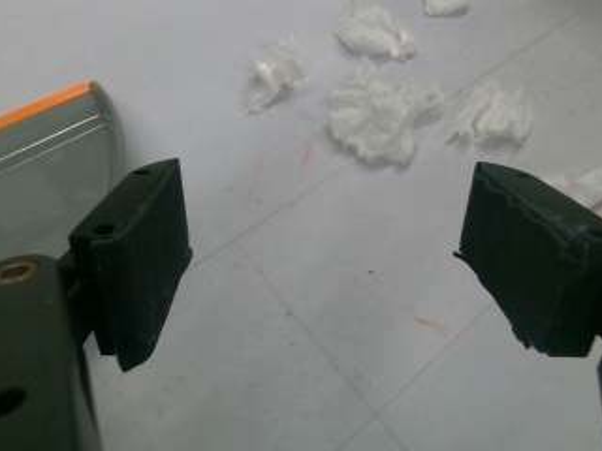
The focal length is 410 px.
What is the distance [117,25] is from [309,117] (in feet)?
0.503

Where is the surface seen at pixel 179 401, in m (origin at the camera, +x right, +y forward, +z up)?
(-0.045, 0.152, -0.066)

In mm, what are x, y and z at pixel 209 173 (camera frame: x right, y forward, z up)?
(-46, 207, 26)

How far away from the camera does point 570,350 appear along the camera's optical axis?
0.082 meters

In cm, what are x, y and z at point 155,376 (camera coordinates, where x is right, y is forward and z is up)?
(-5.6, 15.7, -5.8)

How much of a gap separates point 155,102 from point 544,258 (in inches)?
8.51

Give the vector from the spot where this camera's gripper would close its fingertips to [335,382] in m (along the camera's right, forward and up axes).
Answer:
(0.009, 0.048, -0.064)

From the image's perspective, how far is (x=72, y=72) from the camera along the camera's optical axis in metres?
0.247

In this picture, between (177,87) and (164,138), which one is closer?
(164,138)

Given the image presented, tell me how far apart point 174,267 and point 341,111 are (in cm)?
14.0

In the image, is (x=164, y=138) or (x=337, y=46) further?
(x=337, y=46)

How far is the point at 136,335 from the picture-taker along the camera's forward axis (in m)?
0.081

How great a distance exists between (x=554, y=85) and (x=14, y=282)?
0.273 metres

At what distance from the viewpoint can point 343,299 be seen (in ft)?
0.565

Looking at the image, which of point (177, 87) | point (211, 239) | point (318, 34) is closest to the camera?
point (211, 239)

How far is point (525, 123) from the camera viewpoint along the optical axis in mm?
214

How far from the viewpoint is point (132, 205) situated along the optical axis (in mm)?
85

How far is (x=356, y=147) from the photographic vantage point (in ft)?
0.684

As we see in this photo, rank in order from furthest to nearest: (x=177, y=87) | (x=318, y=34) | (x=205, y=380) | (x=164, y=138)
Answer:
(x=318, y=34)
(x=177, y=87)
(x=164, y=138)
(x=205, y=380)

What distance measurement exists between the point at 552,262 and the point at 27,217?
213 millimetres

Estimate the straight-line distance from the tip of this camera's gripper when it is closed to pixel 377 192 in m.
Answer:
0.098

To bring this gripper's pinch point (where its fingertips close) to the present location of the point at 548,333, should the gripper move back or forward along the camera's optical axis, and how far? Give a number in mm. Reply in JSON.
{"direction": "back", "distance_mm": 26}

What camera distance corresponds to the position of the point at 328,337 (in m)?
0.164

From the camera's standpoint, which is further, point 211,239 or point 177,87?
point 177,87

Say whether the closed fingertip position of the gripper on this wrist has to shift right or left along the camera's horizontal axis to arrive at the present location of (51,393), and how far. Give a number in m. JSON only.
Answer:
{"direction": "left", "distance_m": 0.036}

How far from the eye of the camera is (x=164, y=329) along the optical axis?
166 mm

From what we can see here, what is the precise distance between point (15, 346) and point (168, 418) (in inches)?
4.19
